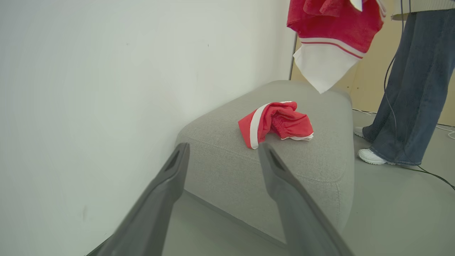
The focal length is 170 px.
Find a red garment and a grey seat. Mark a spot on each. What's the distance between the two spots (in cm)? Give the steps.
Red garment: at (277, 118), depth: about 44.9 cm
Grey seat: at (225, 180), depth: about 50.8 cm
Offset across the image: about 22.3 cm
Depth offset = 50.8 - 44.9 = 5.9 cm
Straight-line distance = sqrt(offset across the image^2 + depth offset^2) = sqrt(22.3^2 + 5.9^2) = 23.1 cm
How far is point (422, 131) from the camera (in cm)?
73.9
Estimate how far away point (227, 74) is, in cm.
87.1
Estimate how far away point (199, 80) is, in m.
0.719
